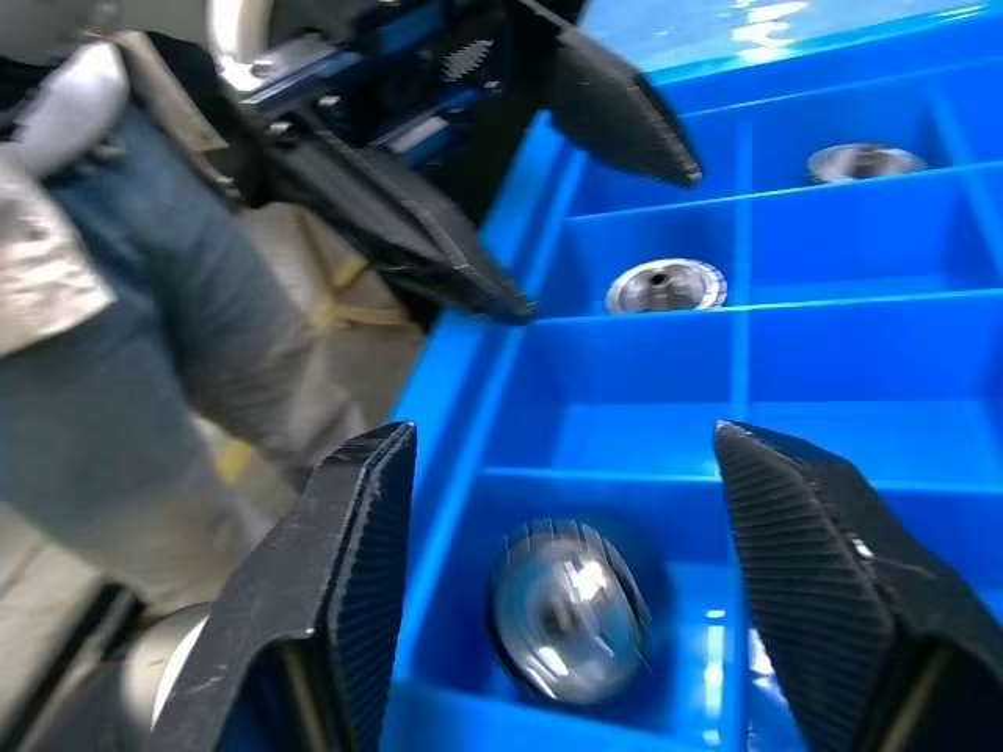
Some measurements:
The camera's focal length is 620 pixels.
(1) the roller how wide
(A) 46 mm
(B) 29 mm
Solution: B
